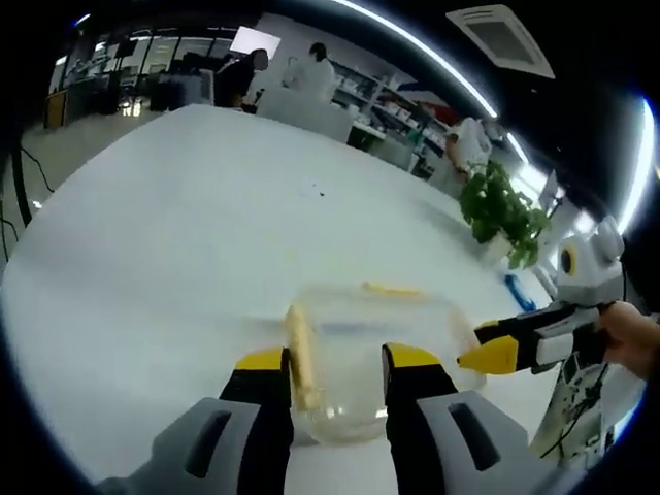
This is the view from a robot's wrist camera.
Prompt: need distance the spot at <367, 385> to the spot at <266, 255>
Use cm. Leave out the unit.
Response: 17.4

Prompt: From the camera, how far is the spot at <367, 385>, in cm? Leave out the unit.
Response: 15.7

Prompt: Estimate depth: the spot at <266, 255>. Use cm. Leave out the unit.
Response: 24.3

